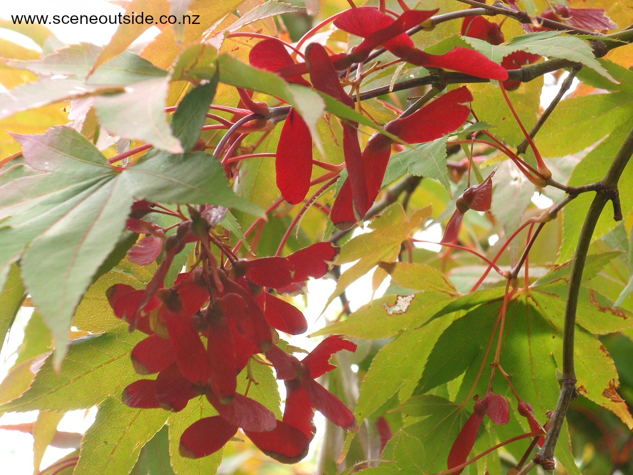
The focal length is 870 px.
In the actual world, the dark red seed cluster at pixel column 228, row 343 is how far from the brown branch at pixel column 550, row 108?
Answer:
12.3 cm
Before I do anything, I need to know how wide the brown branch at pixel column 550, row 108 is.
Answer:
0.2 cm
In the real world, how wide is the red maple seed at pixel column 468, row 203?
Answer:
0.8 cm
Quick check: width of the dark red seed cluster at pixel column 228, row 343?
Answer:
6.9 cm
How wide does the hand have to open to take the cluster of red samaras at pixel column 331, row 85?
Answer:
5.3 cm
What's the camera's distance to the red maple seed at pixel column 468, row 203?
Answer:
22.5 cm
